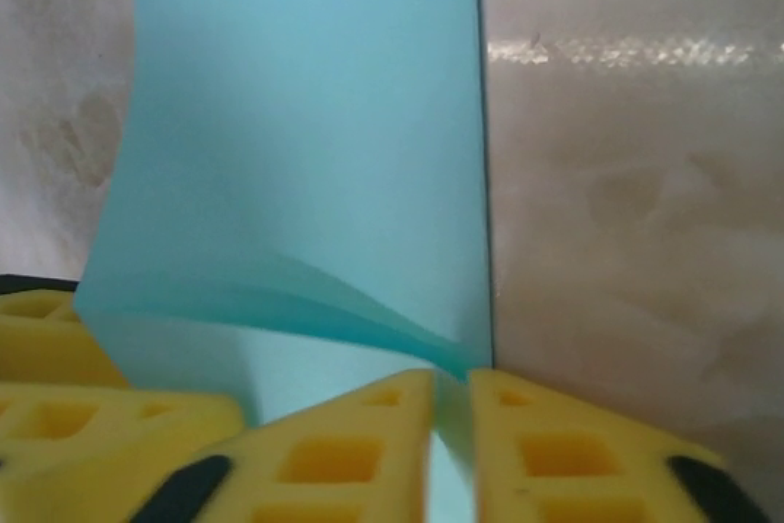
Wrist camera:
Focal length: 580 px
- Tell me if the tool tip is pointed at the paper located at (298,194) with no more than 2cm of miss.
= No
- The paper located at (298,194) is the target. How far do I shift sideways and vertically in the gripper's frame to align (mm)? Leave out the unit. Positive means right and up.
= [-29, 23]
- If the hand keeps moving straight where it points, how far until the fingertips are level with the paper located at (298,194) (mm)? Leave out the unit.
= 27
